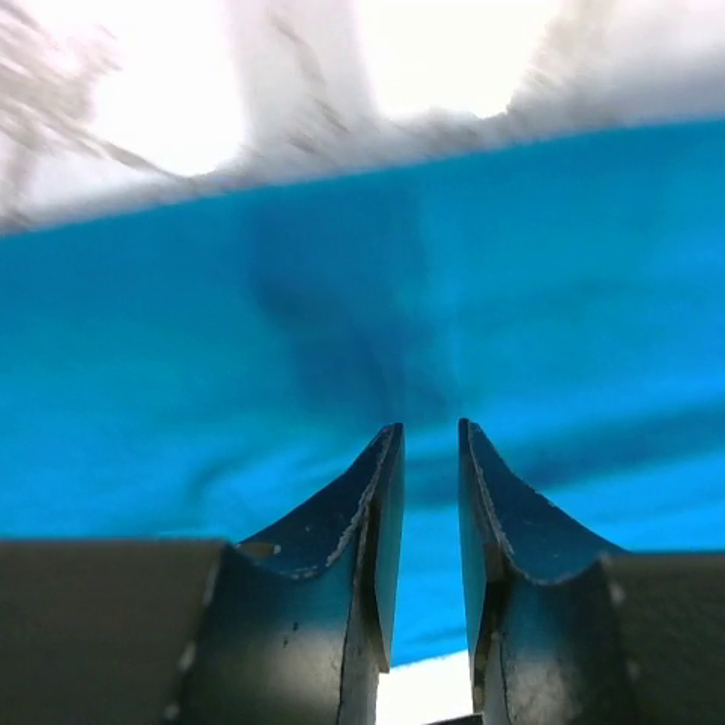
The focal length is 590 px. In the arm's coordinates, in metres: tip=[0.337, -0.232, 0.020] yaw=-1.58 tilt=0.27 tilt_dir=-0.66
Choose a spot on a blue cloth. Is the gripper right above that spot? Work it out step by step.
Blue cloth: pixel (662, 310)
Where the gripper would land: (422, 414)
Offset right in the image ≈ 0.061 m
Offset up in the image ≈ 0.027 m
Image right, in the arm's axes = (cos(yaw), sin(yaw)) = (cos(-1.58), sin(-1.58)) = (-0.009, -1.000)
Image up, in the arm's axes = (-sin(yaw), cos(yaw)) = (1.000, -0.009)
Move = offset right · image right + offset up · image up = 0.061 · (-0.009, -1.000) + 0.027 · (1.000, -0.009) = (0.026, -0.061) m
Target = tip + move = (0.337, -0.232) + (0.026, -0.061) = (0.363, -0.293) m
Length of the move = √(0.026² + (-0.061)²) = 0.066 m
Lined up (within 0.02 m)? 0.066 ≥ 0.02, so no
